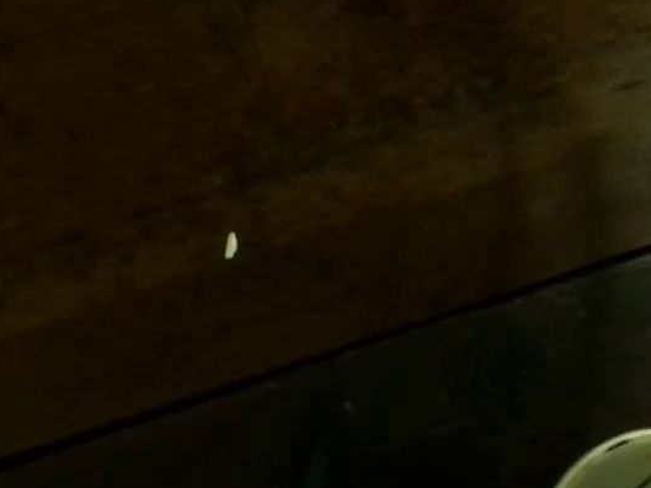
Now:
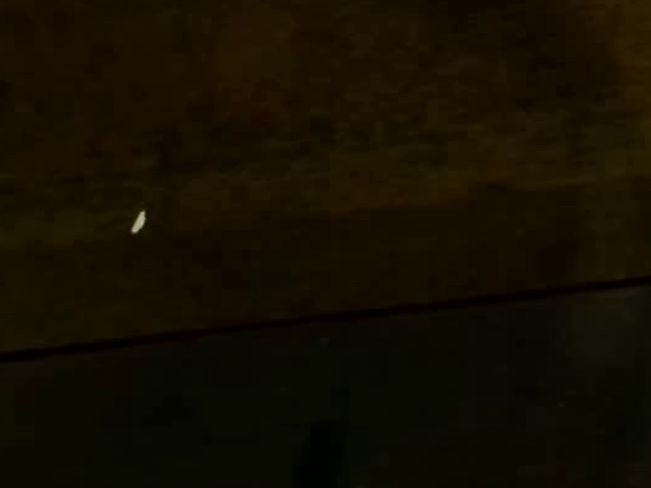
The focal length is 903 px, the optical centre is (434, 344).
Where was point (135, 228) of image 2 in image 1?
[229, 252]
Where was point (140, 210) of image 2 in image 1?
[229, 232]
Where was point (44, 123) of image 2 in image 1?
[87, 155]
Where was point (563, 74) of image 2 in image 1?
[634, 6]
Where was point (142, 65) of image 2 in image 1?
[179, 72]
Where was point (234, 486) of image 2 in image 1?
out of view
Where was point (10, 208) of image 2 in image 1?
[78, 257]
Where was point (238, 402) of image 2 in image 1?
[398, 415]
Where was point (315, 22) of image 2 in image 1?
out of view
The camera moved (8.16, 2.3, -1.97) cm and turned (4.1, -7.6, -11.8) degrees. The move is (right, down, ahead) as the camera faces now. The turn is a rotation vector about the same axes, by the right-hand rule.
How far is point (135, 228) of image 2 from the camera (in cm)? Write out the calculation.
Same point in image 1: (229, 252)
Lens distortion: small
Corrected for the turn = (229, 252) rotated by (-4.1, 7.6, 11.8) degrees = (368, 291)
Disparity in x = 368 − 135 = 233 px
Pixels from centre = 368 − 434 = -66 px
Depth = (focal length × move right − pixels from centre × move ahead) / disparity = (903 × 8.16 − (-66) × (-1.97)) / 233 = (7368.48 − 130.02) / 233 = 7238.46 / 233 = 31.1 cm
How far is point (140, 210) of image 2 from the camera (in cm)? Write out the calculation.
Same point in image 1: (229, 232)
Lens distortion: small
Corrected for the turn = (229, 232) rotated by (-4.1, 7.6, 11.8) degrees = (372, 272)
Disparity in x = 372 − 140 = 232 px
Pixels from centre = 372 − 434 = -62 px
Depth = (focal length × move right − pixels from centre × move ahead) / disparity = (903 × 8.16 − (-62) × (-1.97)) / 232 = (7368.48 − 122.14) / 232 = 7246.34 / 232 = 31.2 cm
